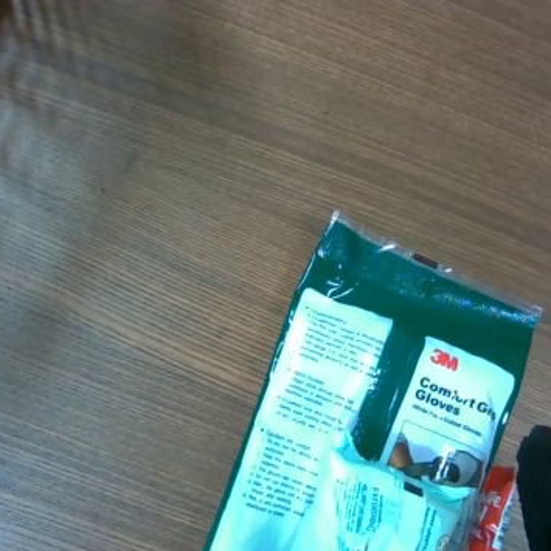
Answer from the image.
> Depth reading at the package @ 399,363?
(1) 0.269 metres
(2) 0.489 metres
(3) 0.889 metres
(1) 0.269 metres
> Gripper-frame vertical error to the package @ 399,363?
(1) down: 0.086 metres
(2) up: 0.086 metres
(1) down: 0.086 metres
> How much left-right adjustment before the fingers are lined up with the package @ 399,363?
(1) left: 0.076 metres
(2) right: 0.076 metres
(2) right: 0.076 metres
